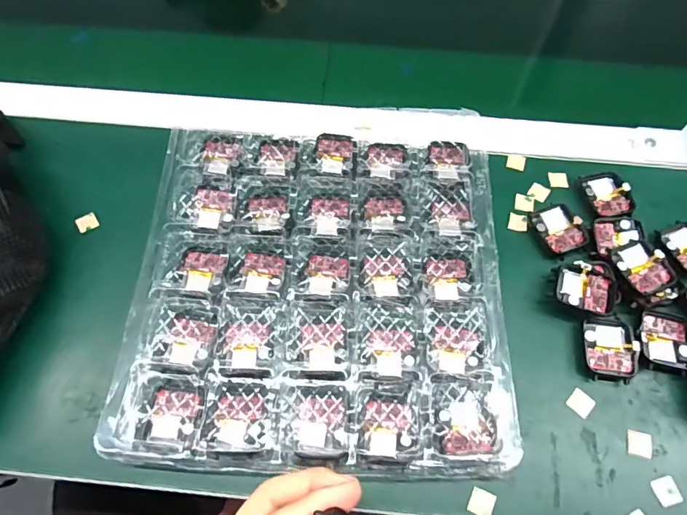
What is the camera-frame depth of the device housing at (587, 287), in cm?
35.9
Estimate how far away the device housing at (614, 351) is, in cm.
34.7
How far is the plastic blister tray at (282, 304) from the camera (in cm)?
36.0
